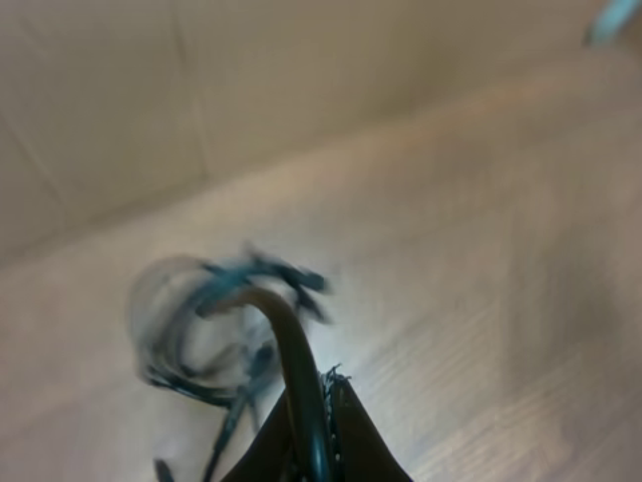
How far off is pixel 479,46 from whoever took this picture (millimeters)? 574 millimeters
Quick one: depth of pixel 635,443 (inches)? 18 inches
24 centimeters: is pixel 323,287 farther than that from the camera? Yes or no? yes
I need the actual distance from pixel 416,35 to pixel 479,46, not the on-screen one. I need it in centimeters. 13 centimeters
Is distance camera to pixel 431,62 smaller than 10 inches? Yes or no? no
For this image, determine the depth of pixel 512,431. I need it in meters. 0.44 meters
